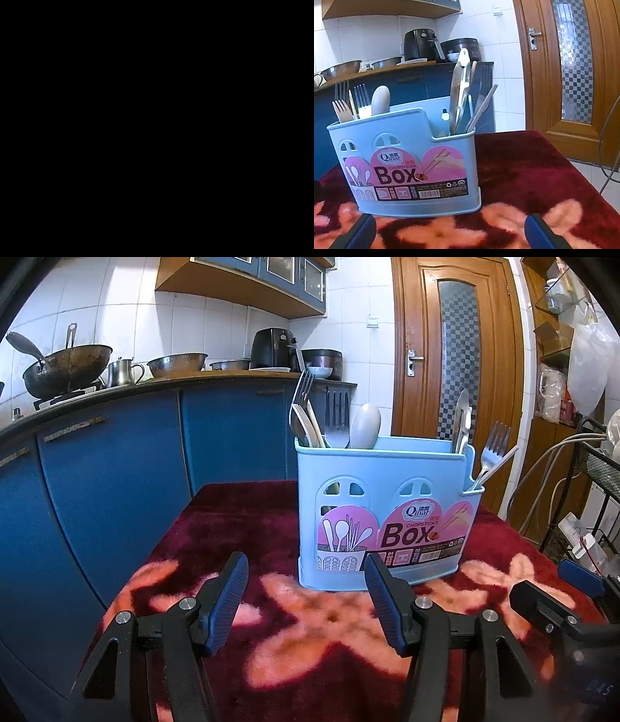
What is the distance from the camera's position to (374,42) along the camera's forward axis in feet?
3.959

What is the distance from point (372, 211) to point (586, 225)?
0.966ft

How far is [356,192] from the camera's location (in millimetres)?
223

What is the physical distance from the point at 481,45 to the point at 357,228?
67.13 inches

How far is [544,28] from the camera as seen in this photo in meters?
1.247

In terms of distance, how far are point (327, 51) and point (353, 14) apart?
341 mm

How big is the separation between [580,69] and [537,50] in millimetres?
360

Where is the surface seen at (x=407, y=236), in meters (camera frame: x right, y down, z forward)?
(-0.069, 0.128, 0.182)

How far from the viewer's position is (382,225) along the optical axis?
201 mm

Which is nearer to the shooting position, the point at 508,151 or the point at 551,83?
the point at 508,151

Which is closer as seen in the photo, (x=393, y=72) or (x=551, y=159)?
(x=551, y=159)

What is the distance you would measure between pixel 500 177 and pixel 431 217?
0.445 ft

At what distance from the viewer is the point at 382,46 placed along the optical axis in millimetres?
1276

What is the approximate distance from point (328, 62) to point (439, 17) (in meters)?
1.157

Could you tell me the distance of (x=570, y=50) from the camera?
1203 millimetres

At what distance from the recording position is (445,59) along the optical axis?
1.266 metres

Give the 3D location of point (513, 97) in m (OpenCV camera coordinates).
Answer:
(0.400, -0.242, 1.587)

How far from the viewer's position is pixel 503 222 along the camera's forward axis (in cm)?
19.9

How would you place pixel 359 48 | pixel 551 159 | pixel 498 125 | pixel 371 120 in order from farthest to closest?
pixel 498 125
pixel 359 48
pixel 551 159
pixel 371 120

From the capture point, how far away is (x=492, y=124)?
67.38 inches

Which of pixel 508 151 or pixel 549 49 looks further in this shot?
pixel 549 49

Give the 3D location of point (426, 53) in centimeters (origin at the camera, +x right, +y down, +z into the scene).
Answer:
(-26.4, -49.9, 122.2)

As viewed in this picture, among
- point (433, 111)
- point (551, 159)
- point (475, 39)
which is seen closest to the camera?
point (433, 111)
